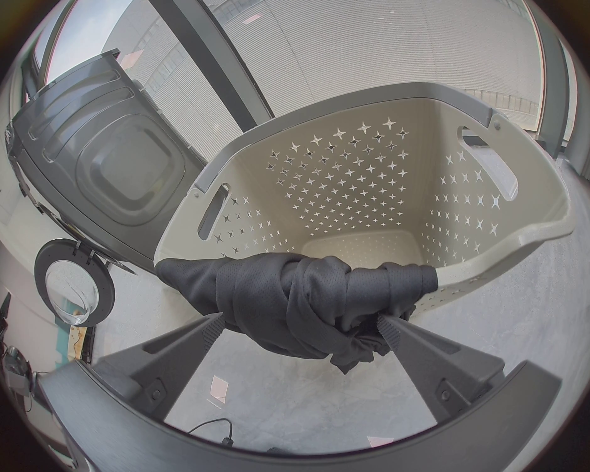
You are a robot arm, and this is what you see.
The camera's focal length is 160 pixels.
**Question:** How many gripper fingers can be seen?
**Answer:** Two

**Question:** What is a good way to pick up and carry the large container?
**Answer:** By the handle openings in its sides

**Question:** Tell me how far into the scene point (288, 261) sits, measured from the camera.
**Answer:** 0.111 m

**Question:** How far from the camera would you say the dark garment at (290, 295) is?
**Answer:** 0.092 m

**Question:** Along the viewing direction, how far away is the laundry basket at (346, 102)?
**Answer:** 0.191 m

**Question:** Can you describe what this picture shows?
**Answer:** A gripper is at a dark piece of cloth draped over the rim of an otherwise empty beige laundry basket, with a dark grey machine with a round open door to the left and large windows behind.

